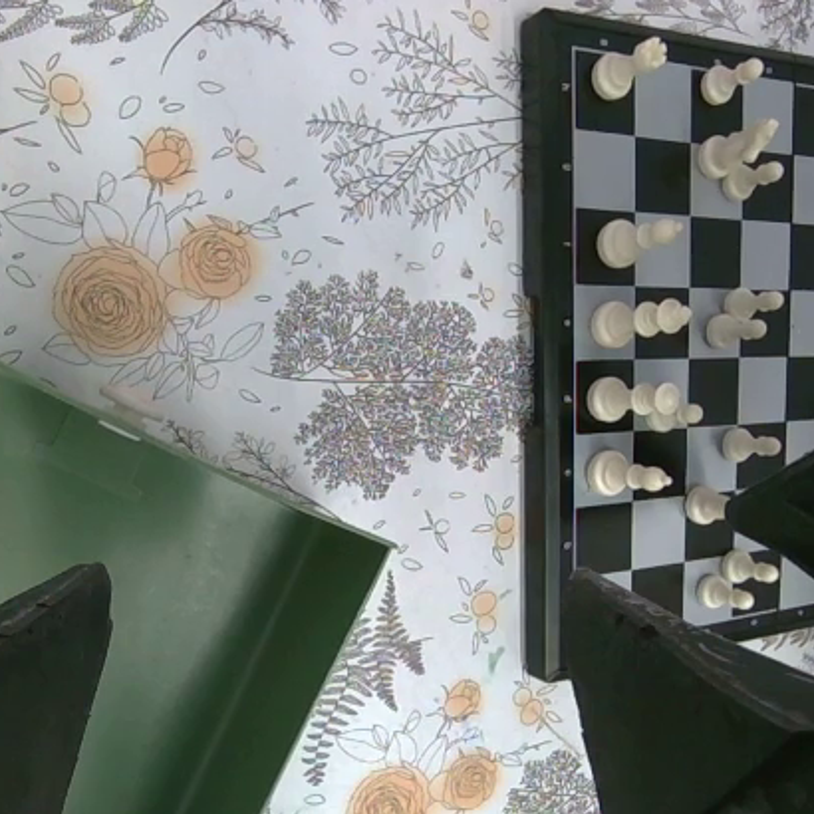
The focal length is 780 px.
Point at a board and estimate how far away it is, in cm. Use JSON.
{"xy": [807, 239], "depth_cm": 37.2}
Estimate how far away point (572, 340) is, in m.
0.327
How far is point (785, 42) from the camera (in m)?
0.377
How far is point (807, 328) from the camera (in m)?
0.377
